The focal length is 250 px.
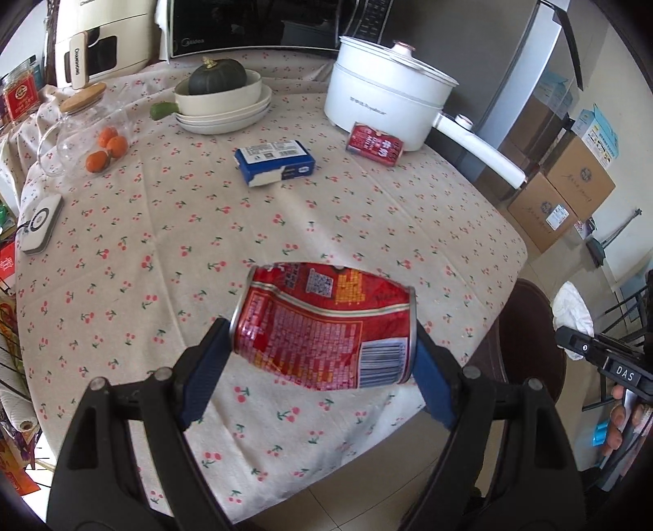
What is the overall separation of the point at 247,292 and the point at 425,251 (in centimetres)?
24.6

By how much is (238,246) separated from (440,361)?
0.218 meters

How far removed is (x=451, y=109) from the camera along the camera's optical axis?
49.4cm

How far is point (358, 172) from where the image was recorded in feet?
1.162

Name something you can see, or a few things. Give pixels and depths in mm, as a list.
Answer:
- dented red can [327,327]: 106 mm

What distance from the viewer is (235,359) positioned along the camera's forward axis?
18.8 cm

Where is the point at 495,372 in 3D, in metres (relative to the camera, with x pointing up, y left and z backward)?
(-0.159, -0.246, -0.252)

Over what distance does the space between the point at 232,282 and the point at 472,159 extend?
2.014ft

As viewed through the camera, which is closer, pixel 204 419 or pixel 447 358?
pixel 447 358

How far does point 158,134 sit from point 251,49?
24.7 cm

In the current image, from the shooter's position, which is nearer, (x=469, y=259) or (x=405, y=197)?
(x=469, y=259)

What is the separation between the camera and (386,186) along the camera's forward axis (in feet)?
1.148

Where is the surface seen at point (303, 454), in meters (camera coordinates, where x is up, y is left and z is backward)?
(-0.150, 0.009, -0.148)

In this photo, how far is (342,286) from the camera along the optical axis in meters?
0.118

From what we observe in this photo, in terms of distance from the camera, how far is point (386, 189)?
0.344 metres

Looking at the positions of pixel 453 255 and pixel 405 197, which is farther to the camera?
pixel 405 197

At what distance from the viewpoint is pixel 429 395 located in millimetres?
73

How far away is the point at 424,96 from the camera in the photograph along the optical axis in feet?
1.036
